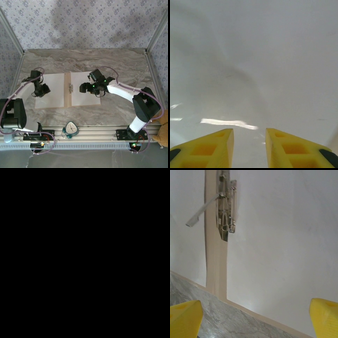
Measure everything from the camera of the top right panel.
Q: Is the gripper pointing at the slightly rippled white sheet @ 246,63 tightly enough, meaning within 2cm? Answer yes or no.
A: no
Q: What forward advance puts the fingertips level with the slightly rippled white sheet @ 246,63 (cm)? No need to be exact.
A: 5cm
